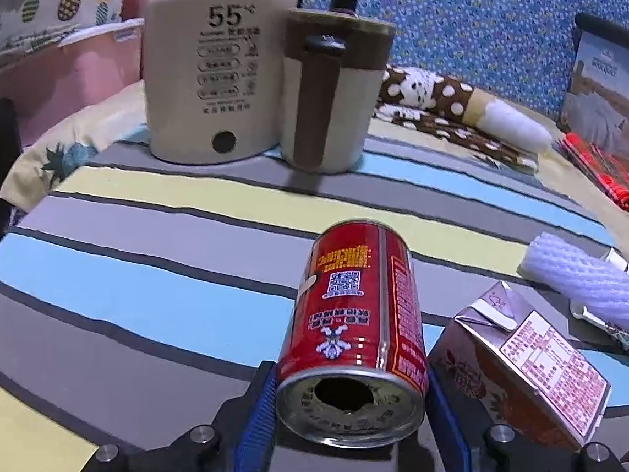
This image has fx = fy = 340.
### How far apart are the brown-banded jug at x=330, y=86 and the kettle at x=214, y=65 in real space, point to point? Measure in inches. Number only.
3.9

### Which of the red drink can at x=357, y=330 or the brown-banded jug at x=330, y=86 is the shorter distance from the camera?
red drink can

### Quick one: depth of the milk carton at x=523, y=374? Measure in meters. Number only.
0.101

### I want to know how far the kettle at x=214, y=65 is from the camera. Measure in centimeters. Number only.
20.3

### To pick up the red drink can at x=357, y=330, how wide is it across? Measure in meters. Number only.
0.047

